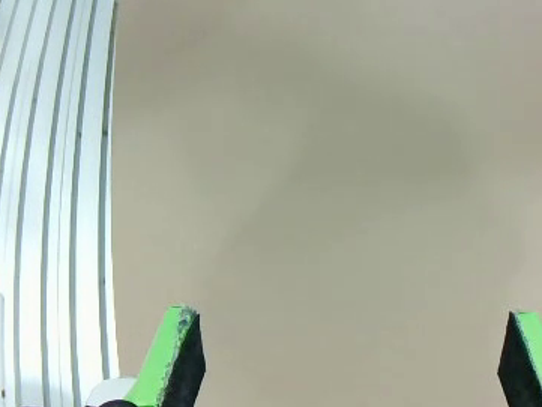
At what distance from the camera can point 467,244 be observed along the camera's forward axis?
0.372 meters

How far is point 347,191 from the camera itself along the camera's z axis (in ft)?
1.276

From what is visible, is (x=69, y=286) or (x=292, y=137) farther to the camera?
(x=69, y=286)

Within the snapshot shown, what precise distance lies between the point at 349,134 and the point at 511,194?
135mm

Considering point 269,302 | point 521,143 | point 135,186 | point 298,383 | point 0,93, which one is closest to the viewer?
point 298,383

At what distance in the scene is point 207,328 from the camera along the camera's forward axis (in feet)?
1.121

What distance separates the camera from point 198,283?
355 millimetres

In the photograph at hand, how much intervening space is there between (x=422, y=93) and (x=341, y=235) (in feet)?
0.487

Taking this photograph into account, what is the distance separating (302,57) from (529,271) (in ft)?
0.819

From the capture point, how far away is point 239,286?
355 mm

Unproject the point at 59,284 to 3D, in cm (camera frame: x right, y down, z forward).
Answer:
(-20.6, 8.0, 49.9)

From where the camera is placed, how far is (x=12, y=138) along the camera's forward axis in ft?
1.870

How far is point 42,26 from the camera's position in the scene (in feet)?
2.129

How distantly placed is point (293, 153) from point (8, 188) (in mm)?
334

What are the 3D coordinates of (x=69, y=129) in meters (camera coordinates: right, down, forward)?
(-0.226, -0.079, 0.578)

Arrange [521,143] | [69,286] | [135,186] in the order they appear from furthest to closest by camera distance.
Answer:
[69,286] → [521,143] → [135,186]

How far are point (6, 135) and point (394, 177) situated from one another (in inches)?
17.18

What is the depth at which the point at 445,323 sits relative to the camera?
1.135 feet

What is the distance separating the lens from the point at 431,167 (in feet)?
1.312

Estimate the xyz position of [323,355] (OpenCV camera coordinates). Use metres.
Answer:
(0.032, 0.096, 0.336)

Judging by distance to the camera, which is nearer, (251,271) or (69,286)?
(251,271)

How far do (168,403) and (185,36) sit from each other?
389mm

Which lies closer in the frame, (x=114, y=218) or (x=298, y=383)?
(x=298, y=383)
